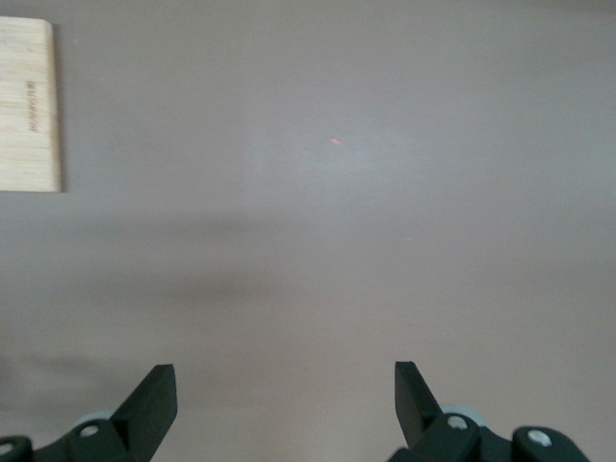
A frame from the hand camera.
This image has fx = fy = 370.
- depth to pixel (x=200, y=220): 0.577 meters
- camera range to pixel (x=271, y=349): 0.610 meters
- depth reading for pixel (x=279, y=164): 0.575 meters
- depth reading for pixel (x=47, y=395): 0.593 meters
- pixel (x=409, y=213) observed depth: 0.597 meters
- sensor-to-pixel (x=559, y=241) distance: 0.620 meters
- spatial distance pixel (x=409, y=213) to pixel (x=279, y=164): 0.221 meters
